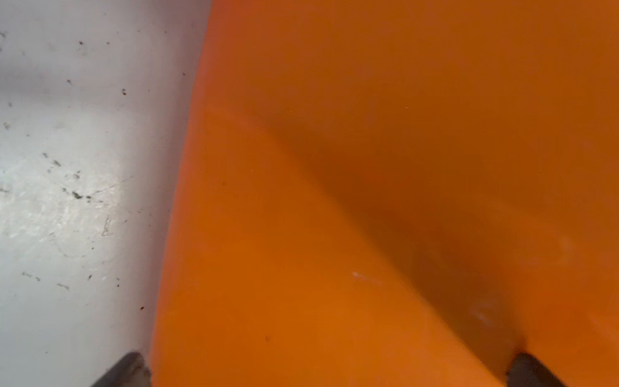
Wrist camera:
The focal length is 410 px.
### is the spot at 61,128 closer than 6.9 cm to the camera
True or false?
False

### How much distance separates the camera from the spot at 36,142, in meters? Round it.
0.14

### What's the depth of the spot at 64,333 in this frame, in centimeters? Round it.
18

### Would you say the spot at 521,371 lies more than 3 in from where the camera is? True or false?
True

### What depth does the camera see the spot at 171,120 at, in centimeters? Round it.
16

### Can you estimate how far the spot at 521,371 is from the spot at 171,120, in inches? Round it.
5

